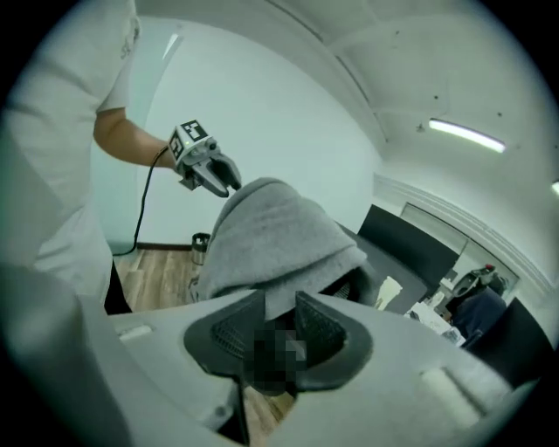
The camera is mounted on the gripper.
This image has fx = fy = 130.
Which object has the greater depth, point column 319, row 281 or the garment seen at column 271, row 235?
The garment seen at column 271, row 235 sits farther back.
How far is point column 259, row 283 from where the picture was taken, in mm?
Somewhere near 125 mm.
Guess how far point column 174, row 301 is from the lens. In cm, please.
It's about 91.5 cm away.
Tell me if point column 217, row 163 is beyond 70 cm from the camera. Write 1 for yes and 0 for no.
0
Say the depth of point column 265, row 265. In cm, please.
About 12.4 cm from the camera.
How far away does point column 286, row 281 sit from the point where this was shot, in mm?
122 mm or so.
